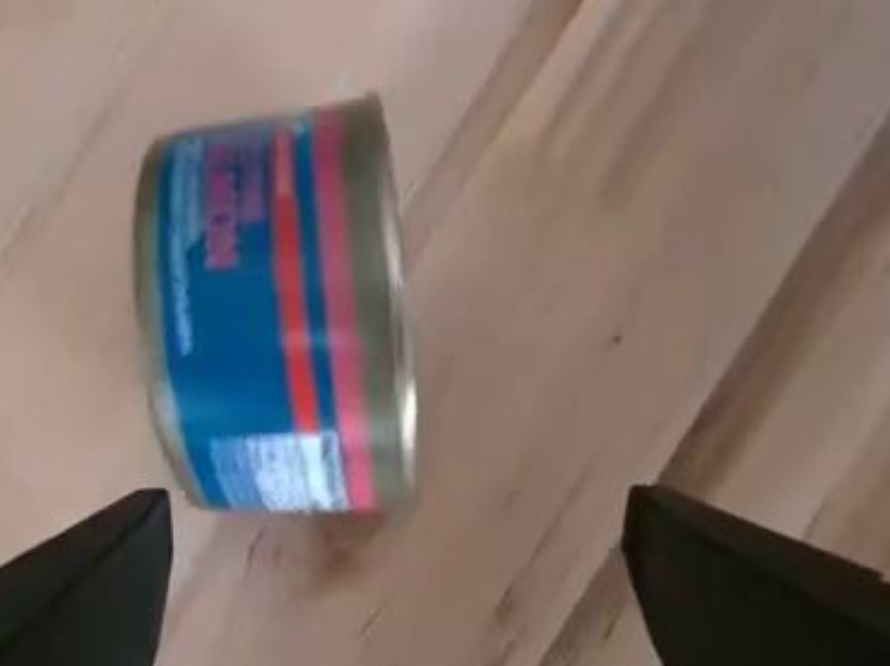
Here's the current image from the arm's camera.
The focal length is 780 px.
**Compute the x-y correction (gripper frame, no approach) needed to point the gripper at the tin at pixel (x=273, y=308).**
left: 0.020m and up: 0.023m

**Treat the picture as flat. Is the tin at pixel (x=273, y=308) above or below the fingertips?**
above

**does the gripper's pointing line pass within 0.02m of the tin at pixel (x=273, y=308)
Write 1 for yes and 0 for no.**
0

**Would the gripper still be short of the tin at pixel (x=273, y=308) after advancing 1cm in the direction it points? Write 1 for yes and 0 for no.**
1

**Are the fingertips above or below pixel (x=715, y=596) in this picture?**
above

